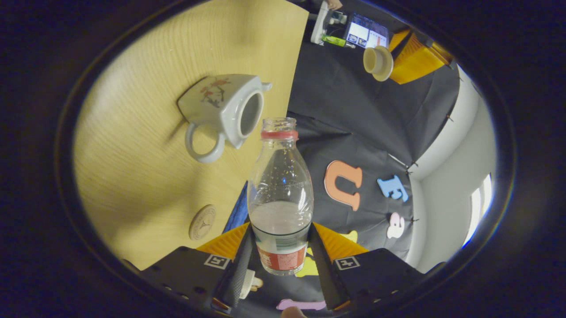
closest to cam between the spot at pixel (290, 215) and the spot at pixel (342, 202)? the spot at pixel (290, 215)
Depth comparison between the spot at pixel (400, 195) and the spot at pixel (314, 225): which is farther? the spot at pixel (400, 195)
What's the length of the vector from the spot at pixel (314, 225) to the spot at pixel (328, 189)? 71 centimeters
